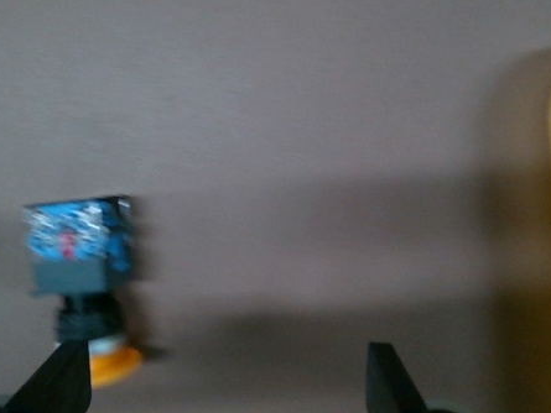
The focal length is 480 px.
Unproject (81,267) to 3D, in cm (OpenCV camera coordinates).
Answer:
(-8.2, 2.6, 20.1)

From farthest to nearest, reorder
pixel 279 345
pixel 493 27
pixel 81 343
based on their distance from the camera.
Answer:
1. pixel 279 345
2. pixel 493 27
3. pixel 81 343

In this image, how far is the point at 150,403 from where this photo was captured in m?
0.235

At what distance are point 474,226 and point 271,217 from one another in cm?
8.9

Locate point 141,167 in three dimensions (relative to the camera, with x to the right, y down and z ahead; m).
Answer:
(-0.063, -0.018, 0.224)

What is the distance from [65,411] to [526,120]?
0.201 metres

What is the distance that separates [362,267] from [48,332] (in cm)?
15.6

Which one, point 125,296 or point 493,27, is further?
point 125,296

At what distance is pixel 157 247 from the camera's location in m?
0.227

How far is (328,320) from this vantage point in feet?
0.727

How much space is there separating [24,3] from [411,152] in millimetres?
196

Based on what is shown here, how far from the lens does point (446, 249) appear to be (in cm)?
21.2

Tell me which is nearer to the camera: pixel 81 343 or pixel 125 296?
pixel 81 343

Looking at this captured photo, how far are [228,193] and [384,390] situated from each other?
0.383 ft

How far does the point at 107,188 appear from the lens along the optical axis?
0.743 feet

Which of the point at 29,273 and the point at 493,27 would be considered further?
the point at 29,273

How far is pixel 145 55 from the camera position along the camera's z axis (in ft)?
0.714

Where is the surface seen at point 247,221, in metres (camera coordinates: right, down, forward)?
(-0.013, 0.007, 0.221)

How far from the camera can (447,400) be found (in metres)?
0.219

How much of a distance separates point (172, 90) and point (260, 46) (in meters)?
0.045

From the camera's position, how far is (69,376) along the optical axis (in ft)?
0.446

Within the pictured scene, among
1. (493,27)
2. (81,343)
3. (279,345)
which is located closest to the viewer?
(81,343)

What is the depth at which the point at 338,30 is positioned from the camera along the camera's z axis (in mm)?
208
